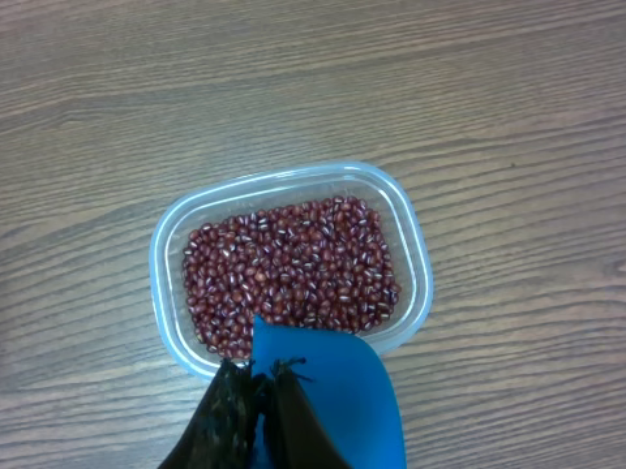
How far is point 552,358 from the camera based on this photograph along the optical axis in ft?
1.06

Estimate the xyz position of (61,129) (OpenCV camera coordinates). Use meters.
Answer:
(-0.206, -0.086, 0.325)

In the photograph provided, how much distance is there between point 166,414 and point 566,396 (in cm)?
28.2

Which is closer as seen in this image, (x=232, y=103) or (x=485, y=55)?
(x=232, y=103)

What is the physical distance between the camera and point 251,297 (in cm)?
26.2

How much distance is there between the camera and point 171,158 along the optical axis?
0.33 m

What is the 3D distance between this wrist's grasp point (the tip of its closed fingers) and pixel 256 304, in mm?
169

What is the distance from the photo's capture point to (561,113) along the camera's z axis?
367 millimetres

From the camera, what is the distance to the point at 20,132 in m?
0.32

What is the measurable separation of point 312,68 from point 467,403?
285 millimetres

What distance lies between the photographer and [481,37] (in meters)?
0.38

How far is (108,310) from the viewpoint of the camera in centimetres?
29.8

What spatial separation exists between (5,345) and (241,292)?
0.19 meters

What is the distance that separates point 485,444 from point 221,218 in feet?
0.78

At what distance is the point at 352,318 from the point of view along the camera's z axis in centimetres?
26.4

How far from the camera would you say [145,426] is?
0.28 m

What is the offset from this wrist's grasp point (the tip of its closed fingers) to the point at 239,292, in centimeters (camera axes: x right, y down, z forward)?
(-3.6, 0.2, 16.8)

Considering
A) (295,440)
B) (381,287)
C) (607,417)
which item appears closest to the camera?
(295,440)

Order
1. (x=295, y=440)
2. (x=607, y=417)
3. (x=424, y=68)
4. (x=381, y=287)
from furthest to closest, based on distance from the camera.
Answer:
(x=424, y=68)
(x=607, y=417)
(x=381, y=287)
(x=295, y=440)

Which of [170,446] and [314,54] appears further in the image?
[314,54]

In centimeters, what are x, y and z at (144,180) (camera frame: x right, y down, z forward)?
(-13.4, -4.3, 32.3)

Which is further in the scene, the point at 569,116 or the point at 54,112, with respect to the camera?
the point at 569,116

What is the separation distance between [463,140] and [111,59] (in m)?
0.30

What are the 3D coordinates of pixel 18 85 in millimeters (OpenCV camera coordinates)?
(-249, -127, 330)

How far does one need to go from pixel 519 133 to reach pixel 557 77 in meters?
0.06

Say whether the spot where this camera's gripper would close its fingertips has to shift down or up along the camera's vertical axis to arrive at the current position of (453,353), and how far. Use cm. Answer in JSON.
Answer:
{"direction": "down", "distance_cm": 5.1}

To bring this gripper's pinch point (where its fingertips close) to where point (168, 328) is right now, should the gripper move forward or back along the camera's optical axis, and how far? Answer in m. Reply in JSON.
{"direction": "forward", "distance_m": 0.139}
